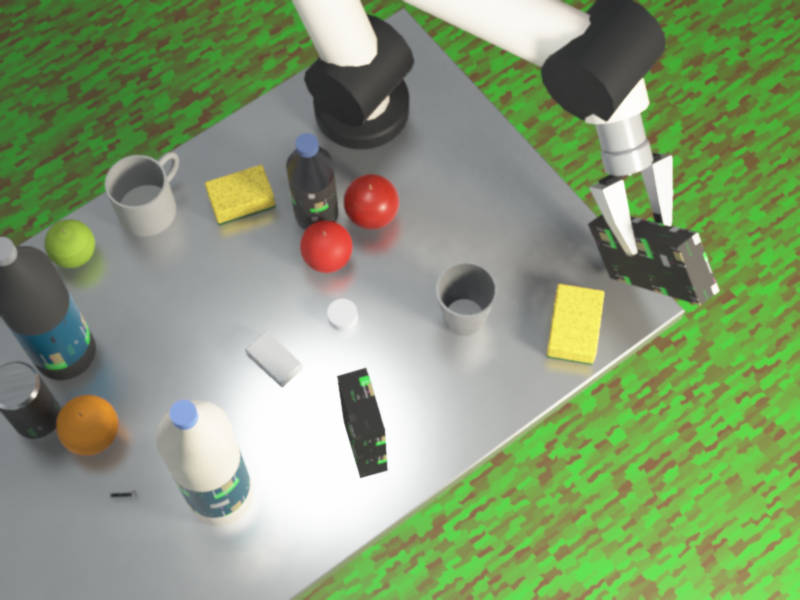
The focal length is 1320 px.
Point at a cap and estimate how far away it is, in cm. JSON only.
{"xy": [342, 315], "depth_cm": 183.2}
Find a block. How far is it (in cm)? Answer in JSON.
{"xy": [274, 359], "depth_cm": 180.0}
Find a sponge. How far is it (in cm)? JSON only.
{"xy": [240, 194], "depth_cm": 189.6}
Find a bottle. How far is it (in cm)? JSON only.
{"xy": [43, 313], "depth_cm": 163.6}
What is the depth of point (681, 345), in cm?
278.8
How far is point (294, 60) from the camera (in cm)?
310.2
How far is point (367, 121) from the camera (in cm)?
194.6
